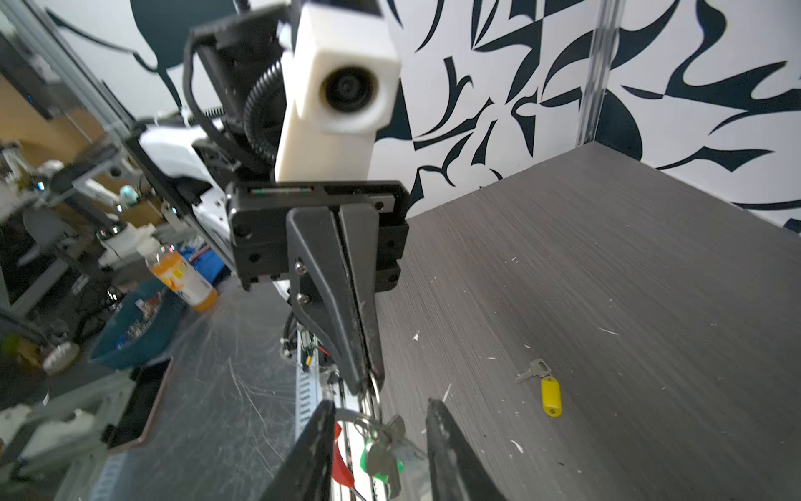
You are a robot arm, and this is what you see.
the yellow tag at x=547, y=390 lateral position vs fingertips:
right by 23.1 cm
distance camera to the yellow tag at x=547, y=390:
38.4 cm
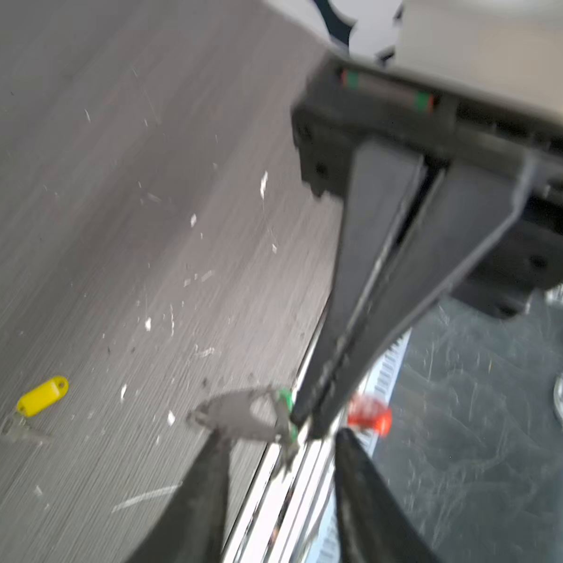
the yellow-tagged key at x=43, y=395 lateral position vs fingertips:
left by 25.1 cm
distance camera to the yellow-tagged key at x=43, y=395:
33.7 cm
